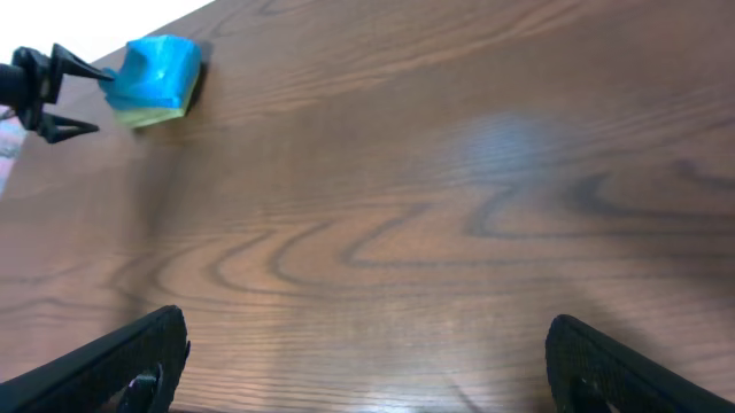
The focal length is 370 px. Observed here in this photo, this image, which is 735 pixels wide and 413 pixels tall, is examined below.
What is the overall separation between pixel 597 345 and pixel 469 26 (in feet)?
1.488

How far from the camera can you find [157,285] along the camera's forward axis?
0.513 m

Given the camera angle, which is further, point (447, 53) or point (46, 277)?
point (46, 277)

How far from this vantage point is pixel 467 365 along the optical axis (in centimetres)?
31.6

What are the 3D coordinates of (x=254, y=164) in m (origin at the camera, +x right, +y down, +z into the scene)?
(-0.153, -0.056, 0.519)

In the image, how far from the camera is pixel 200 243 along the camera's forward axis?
50.7cm

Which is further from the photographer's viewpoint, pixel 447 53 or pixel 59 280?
pixel 59 280

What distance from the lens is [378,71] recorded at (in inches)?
19.08

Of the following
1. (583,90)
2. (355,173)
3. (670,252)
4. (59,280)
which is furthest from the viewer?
(59,280)

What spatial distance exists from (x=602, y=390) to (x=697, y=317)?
0.275 meters

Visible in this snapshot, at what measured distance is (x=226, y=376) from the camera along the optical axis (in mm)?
412

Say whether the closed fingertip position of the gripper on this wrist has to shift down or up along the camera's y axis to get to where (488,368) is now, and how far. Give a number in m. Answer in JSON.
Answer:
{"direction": "down", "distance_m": 0.102}

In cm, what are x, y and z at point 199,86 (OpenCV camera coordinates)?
(-29.0, -20.8, 65.3)

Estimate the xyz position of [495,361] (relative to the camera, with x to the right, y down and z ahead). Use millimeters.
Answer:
(109, 131, 309)

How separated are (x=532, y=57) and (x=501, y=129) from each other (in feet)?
0.297

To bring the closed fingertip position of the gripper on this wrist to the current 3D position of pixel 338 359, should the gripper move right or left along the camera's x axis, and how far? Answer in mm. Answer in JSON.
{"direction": "left", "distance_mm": 25}

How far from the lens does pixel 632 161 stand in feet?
1.051

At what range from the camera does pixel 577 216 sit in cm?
32.3

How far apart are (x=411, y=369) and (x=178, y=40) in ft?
2.108

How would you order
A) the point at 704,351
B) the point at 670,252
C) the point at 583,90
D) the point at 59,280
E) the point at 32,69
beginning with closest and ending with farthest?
the point at 704,351 < the point at 670,252 < the point at 583,90 < the point at 32,69 < the point at 59,280

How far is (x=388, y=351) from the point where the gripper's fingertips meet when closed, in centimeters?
27.5

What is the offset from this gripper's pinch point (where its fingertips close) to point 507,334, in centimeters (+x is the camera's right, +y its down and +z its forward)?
(12.1, 7.5, 21.8)

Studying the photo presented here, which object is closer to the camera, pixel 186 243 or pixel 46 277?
pixel 186 243

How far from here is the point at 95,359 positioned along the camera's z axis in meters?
0.065

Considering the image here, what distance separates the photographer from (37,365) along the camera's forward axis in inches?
22.07

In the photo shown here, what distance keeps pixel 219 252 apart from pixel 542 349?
38.5 cm

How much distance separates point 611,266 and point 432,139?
209mm
